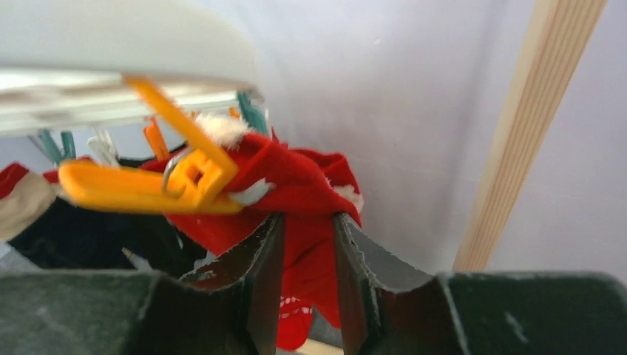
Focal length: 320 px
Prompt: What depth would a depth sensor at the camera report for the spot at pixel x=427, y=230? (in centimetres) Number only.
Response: 46.0

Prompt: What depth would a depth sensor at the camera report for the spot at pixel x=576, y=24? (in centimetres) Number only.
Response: 9.0

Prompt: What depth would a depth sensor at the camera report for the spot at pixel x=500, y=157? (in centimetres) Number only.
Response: 12.9

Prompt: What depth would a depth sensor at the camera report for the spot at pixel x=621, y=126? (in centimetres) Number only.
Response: 27.7

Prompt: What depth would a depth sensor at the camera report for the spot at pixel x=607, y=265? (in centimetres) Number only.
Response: 38.2

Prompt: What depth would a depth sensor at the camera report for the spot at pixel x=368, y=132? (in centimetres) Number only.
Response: 38.7

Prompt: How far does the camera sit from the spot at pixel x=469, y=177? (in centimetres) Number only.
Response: 37.3

